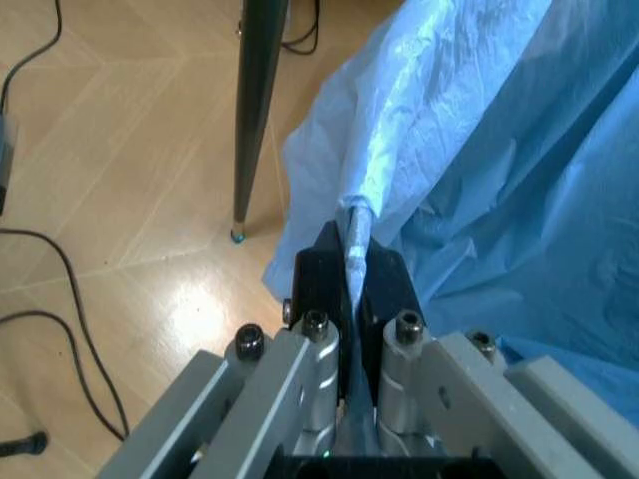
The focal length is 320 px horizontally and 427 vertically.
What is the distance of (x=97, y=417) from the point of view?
0.686m

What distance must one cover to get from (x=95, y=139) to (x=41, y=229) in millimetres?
193

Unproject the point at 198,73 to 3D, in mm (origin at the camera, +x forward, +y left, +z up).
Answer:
(852, 318, 329)

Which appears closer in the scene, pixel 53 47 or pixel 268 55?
pixel 268 55

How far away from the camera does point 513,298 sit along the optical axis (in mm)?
231

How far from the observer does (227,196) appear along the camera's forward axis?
81.8 centimetres

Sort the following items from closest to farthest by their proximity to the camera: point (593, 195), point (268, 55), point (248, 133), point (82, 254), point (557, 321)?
point (593, 195)
point (557, 321)
point (268, 55)
point (248, 133)
point (82, 254)

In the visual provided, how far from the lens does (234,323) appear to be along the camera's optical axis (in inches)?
30.48

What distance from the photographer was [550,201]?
7.92 inches

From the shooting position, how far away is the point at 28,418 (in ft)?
2.176

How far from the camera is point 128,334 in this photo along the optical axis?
0.725m

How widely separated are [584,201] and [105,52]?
3.254 feet

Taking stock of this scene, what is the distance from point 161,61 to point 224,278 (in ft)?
1.499

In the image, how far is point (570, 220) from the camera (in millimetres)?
199

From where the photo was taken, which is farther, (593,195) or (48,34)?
(48,34)

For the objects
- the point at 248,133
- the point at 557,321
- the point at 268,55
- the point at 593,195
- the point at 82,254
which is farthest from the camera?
the point at 82,254

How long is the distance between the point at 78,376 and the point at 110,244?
0.223 m

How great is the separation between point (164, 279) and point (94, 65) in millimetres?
444

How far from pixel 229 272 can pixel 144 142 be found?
12.65 inches

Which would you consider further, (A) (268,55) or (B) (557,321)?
(A) (268,55)

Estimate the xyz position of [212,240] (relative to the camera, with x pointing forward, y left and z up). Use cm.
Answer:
(79.4, 26.1, -0.1)

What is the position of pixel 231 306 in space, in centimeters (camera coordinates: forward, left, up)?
(78.0, 21.0, -12.0)

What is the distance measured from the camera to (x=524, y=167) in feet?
0.657
